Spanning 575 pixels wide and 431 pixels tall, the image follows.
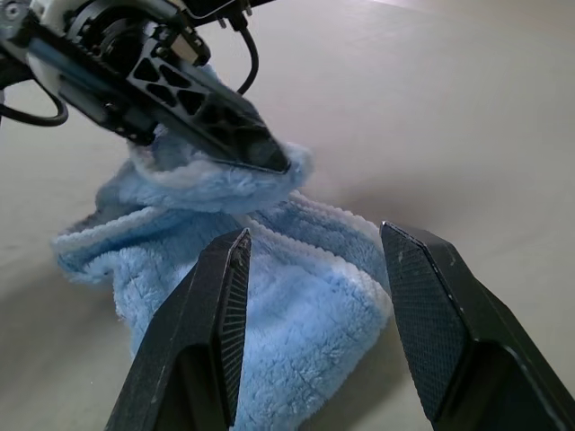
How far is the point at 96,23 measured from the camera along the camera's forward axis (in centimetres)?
13.5

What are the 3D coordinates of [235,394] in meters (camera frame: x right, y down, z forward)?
(-0.010, 0.037, 0.073)

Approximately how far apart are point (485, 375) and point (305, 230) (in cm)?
11.9

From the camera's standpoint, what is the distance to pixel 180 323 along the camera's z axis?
0.064 meters

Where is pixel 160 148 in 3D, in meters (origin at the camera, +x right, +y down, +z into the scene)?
(-0.055, -0.030, 0.159)

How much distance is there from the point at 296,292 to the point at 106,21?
0.131 metres

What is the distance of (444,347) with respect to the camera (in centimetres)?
6.6

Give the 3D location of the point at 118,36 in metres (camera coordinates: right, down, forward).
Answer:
(-0.064, -0.070, 0.136)

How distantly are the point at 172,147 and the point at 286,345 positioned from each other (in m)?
0.097

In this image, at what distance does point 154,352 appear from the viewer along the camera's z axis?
61mm

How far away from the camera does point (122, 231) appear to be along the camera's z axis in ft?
0.570

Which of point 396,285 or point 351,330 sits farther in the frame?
point 351,330

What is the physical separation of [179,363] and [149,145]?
121 millimetres

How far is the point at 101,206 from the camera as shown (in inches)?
7.62

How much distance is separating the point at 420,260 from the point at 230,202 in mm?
93

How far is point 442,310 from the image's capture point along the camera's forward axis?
0.067 m

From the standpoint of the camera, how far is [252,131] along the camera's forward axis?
13.5 centimetres

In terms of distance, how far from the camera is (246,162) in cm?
13.9

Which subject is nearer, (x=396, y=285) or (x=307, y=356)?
(x=396, y=285)

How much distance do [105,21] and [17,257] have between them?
0.625 ft
